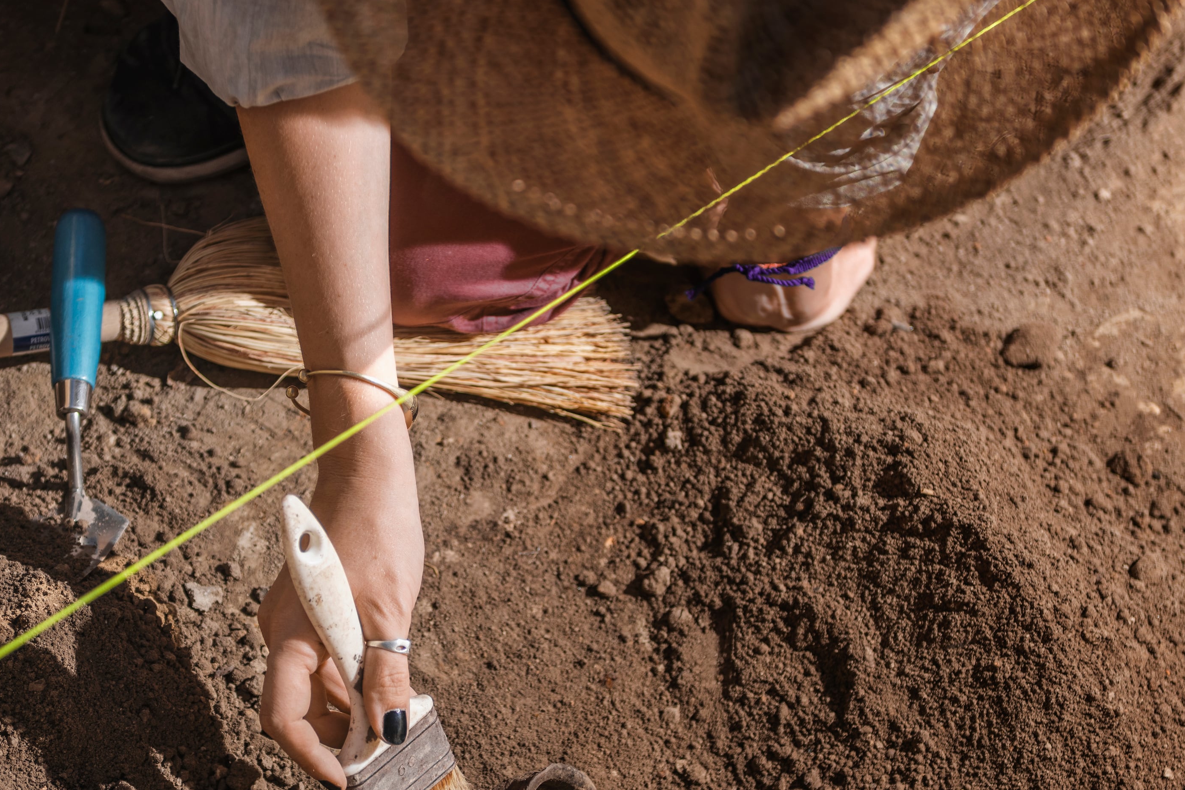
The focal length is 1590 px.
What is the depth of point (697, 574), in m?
0.86
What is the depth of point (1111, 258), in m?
0.97
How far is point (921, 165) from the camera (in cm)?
67.9
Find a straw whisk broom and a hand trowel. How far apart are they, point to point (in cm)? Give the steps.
Straw whisk broom: at (265, 338), depth: about 93.4 cm
Hand trowel: at (78, 372), depth: about 86.5 cm
Gap in the image plane: about 9.8 cm
Depth gap = 93.4 - 86.5 = 6.9 cm
Total distance = sqrt(gap in the image plane^2 + depth gap^2) = sqrt(9.8^2 + 6.9^2) = 12.0 cm
